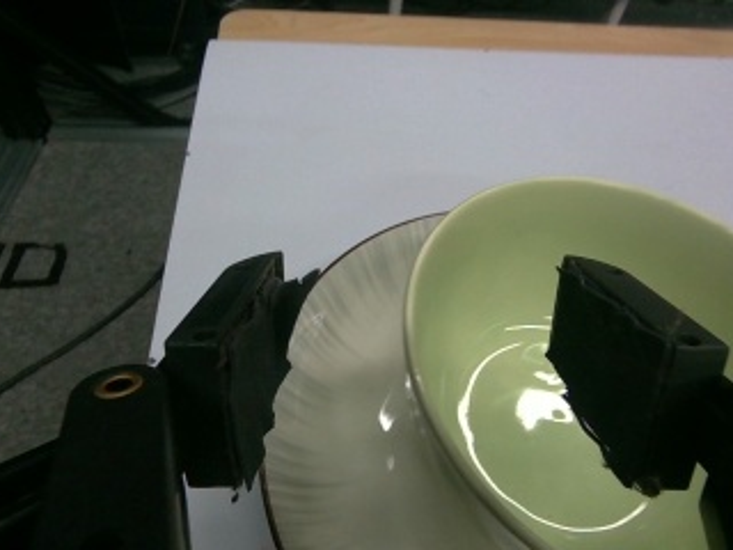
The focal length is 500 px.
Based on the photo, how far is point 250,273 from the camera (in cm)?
9.0

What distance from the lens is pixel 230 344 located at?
7.3cm

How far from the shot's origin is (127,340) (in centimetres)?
90.5

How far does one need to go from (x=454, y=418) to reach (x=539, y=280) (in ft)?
0.192

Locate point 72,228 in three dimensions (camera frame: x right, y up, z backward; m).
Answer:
(-0.627, 0.100, -1.066)

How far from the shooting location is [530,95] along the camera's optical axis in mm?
333

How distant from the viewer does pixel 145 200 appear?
1.135 metres

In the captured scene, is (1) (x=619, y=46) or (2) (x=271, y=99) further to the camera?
(1) (x=619, y=46)

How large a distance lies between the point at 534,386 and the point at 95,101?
1404mm

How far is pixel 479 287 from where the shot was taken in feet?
0.561

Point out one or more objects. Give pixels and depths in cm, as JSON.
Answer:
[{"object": "bowl", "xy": [509, 312], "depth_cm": 18.7}, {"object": "plate", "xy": [349, 379], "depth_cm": 18.2}]

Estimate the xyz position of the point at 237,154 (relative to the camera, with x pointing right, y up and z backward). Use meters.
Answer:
(-0.070, 0.065, -0.270)

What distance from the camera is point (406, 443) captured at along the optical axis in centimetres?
17.5

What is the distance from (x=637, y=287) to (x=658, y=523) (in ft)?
0.380

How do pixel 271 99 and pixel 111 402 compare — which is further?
pixel 271 99

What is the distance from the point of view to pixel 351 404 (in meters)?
0.178

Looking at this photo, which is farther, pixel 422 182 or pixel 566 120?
pixel 566 120

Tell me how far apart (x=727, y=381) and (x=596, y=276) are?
0.028m
